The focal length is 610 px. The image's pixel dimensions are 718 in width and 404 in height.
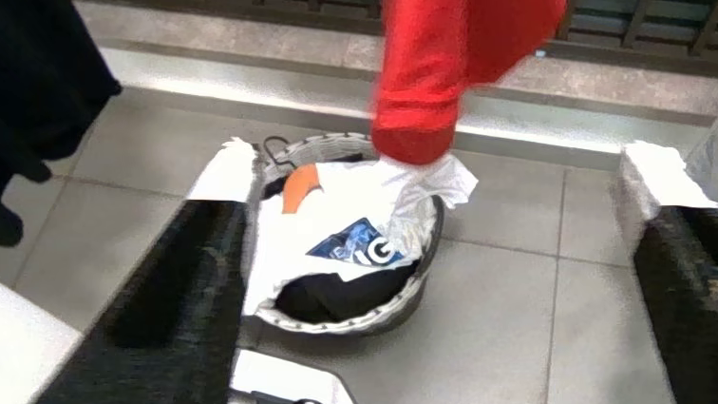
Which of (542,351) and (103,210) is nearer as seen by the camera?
(542,351)

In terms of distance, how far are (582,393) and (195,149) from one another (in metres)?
1.079

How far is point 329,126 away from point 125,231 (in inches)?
21.86

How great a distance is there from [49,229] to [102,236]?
0.473 ft

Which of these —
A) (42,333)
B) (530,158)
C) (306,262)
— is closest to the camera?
(42,333)

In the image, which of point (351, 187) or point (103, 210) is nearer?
point (351, 187)

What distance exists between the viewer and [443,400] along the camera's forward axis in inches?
45.59

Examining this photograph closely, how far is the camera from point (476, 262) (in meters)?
1.277

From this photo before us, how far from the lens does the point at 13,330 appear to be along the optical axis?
35.0 centimetres

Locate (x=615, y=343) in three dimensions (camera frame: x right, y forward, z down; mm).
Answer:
(485, 1153, 268)

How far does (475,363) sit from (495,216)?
1.040 feet

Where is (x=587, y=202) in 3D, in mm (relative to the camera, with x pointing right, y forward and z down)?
(481, 1285, 2)

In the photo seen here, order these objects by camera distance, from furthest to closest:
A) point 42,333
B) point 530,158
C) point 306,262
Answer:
point 530,158 > point 306,262 > point 42,333

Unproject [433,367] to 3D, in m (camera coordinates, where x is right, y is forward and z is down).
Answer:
(0.141, 1.190, 0.317)

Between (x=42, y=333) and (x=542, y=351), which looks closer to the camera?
(x=42, y=333)

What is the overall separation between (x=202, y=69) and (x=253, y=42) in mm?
200

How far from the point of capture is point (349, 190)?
1.042 meters

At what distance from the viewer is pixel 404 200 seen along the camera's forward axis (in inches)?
38.13

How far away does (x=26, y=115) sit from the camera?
888 millimetres

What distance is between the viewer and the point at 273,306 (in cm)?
106.2

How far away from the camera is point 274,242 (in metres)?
1.031

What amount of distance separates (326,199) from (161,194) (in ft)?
2.209

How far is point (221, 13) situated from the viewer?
138.2 cm
